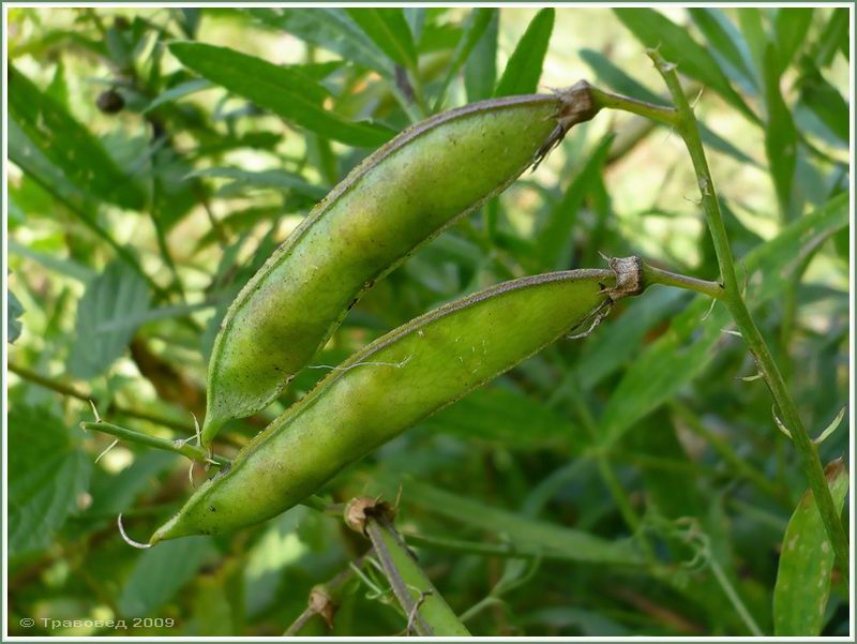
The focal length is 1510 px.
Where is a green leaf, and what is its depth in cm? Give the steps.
Pixel: (517, 526)
Edges: (380, 477), (637, 563)
Span in pixels = √((637 − 380)² + (563 − 477)²) = 271 px
True span ≈ 3.3 cm
Distance from the camera = focal length × true span ÷ span in pixels = 1510 × 3.3 ÷ 271 = 18.4 cm
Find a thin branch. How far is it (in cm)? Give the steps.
Pixel: (747, 320)
Edges: (652, 50), (845, 578)
Span in pixels = √((845 − 652)² + (578 − 50)²) = 562 px
True span ≈ 4.9 cm
Distance from the camera = focal length × true span ÷ span in pixels = 1510 × 4.9 ÷ 562 = 13.2 cm
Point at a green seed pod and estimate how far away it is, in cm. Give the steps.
Pixel: (395, 391)
Edges: (151, 541), (635, 263)
Span in pixels = √((635 − 151)² + (541 − 263)²) = 558 px
True span ≈ 4.9 cm
Distance from the camera = focal length × true span ÷ span in pixels = 1510 × 4.9 ÷ 558 = 13.3 cm
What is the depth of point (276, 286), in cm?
13.3
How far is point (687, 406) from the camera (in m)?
0.218
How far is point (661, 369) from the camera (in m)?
0.172
